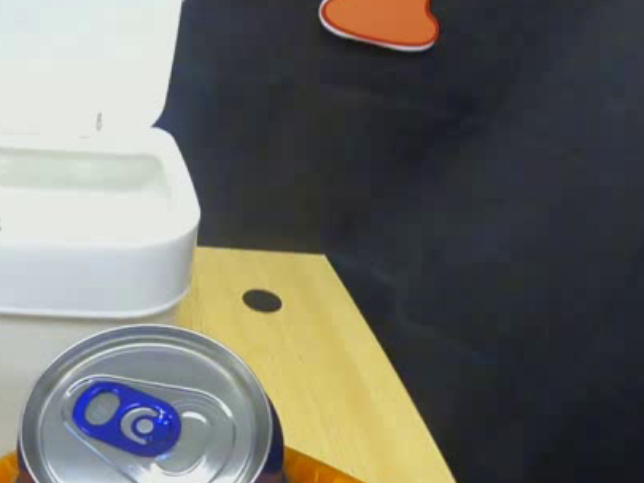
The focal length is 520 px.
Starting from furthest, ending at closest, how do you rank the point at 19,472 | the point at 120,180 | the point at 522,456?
the point at 522,456 > the point at 120,180 > the point at 19,472

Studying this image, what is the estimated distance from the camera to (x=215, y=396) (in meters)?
0.12

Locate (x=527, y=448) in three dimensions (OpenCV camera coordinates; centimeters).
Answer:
(36.7, 36.6, 72.9)

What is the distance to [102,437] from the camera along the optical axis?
103 millimetres

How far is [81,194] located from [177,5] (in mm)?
175

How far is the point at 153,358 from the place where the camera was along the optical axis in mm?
121

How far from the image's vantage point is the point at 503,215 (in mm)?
685

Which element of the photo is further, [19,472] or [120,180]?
[120,180]

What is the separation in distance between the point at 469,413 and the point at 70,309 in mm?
728

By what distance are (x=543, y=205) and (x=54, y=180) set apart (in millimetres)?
610

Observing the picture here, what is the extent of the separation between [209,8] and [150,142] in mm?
244

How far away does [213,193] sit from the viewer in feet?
2.12

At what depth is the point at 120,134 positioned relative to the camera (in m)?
0.34

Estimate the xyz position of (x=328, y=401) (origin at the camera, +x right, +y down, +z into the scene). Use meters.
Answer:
(0.015, 0.178, 0.490)

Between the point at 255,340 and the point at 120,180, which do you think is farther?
the point at 255,340

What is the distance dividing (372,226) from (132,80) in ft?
1.64

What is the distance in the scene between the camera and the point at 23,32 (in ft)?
0.89

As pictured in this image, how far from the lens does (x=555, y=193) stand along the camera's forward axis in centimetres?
66.1

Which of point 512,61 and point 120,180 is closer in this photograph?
point 120,180

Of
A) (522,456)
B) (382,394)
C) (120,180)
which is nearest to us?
(120,180)

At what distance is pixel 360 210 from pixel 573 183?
32.0 cm

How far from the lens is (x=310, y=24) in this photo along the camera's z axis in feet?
1.73

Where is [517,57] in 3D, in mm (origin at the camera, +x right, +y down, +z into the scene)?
(281, -263, 608)
